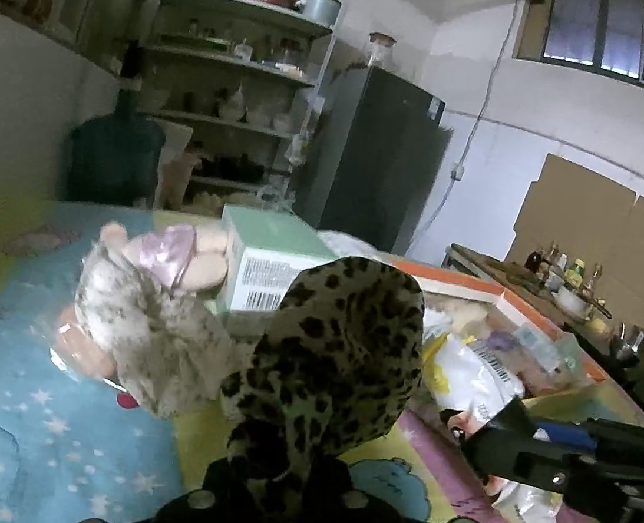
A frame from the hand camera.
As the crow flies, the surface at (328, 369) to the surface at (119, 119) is 0.98 m.
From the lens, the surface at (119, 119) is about 0.80 m away.
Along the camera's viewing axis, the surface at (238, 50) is 1.87 m out.
